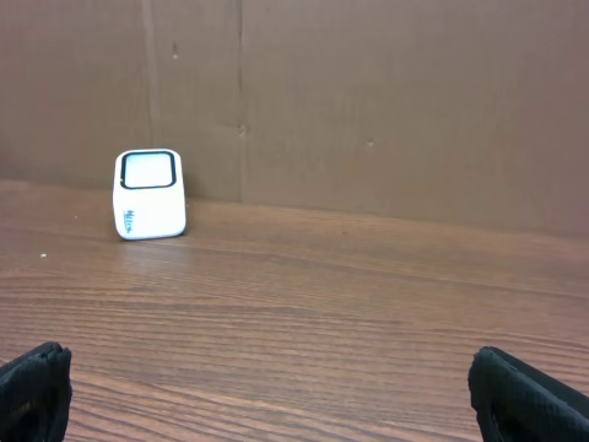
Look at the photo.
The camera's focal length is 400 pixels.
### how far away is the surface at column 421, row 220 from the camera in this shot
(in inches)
Depth: 24.7 in.

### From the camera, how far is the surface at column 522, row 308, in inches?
It's 17.0 in away.

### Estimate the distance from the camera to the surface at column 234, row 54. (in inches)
About 22.1 in from the camera.

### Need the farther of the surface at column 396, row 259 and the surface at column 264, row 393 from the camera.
The surface at column 396, row 259 is the more distant one.

